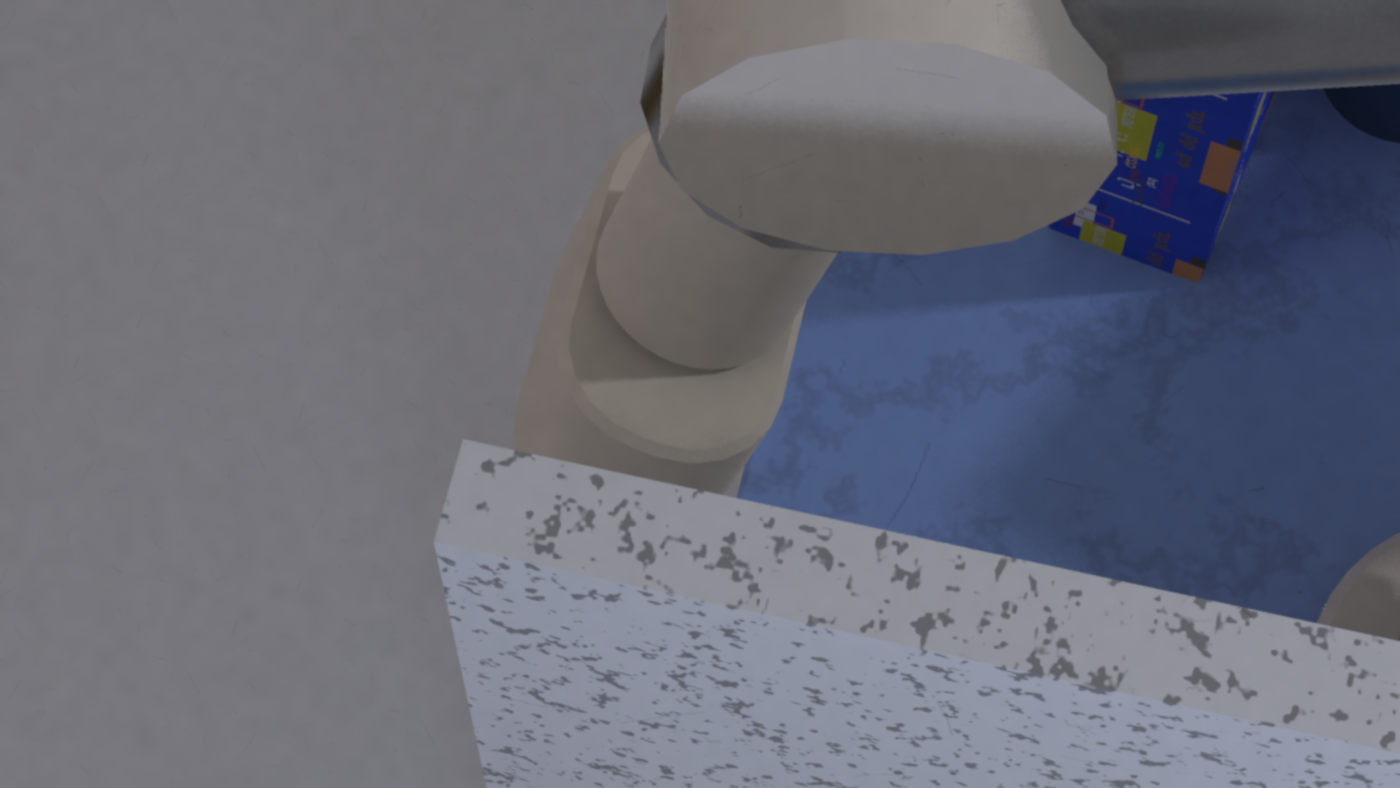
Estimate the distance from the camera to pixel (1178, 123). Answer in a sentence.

Pixel (1178, 123) appears at a camera distance of 102.6 centimetres.

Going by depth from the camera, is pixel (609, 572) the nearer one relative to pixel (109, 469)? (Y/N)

Y

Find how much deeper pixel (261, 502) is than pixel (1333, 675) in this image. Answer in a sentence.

Along the optical axis, pixel (261, 502) is offset behind pixel (1333, 675) by 149.3 centimetres.

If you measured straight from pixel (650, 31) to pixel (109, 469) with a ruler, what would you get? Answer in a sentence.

Pixel (650, 31) and pixel (109, 469) sit about 46.6 centimetres from each other.

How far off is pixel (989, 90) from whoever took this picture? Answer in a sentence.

The range from the camera to pixel (989, 90) is 63.0 centimetres.

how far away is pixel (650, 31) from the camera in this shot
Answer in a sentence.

The distance from the camera to pixel (650, 31) comes out to 218.8 centimetres.

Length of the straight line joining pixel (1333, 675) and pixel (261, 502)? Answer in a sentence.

The estimated distance from pixel (261, 502) to pixel (1333, 675) is 154.2 centimetres.

